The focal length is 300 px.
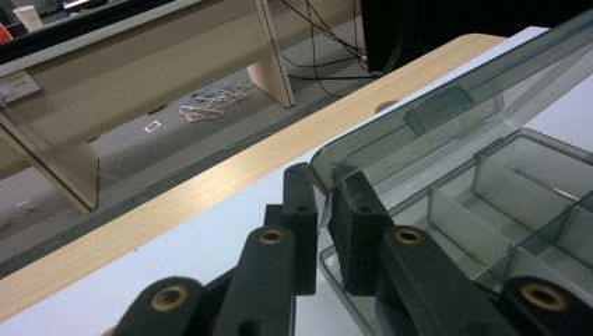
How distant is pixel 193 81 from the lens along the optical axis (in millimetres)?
1486

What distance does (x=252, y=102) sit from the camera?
198.4 cm

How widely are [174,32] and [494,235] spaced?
1.47 meters

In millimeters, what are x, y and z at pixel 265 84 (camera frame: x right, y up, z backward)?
(-204, 544, -1978)

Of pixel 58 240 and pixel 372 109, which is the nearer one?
pixel 372 109

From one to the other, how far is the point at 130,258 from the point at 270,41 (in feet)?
4.81

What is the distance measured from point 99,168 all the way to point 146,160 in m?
0.31

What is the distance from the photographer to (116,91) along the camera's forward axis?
1328 mm

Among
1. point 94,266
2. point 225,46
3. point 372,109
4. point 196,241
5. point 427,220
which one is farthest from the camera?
point 225,46

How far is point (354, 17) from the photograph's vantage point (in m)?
1.64

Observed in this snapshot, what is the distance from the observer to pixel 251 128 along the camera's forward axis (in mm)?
1749

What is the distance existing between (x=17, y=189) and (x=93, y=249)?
82.40 inches

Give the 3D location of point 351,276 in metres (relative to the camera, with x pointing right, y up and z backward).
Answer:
(0.015, -0.029, -0.081)

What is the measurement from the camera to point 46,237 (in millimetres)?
1432

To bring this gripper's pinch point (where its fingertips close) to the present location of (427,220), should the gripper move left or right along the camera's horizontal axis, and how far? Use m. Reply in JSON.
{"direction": "right", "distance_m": 0.095}

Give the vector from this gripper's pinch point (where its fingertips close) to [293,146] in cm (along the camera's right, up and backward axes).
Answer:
(-1.4, 3.7, -29.2)

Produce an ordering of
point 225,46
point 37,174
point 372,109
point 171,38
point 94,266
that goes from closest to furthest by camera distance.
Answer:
1. point 94,266
2. point 372,109
3. point 171,38
4. point 225,46
5. point 37,174

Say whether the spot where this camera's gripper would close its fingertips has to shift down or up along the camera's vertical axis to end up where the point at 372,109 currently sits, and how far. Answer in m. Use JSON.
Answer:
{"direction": "up", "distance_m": 0.089}

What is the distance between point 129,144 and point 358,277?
2.19 m

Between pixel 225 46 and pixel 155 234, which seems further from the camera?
pixel 225 46

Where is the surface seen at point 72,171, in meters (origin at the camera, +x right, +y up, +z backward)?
(-1.076, -0.016, -1.444)

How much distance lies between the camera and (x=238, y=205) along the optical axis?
0.32m

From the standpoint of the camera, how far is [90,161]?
1.72m

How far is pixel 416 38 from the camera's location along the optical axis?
1.25 m

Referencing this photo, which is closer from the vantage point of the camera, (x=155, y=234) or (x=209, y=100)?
(x=155, y=234)

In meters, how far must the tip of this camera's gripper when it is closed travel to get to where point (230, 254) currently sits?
0.19

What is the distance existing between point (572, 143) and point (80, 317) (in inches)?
17.96
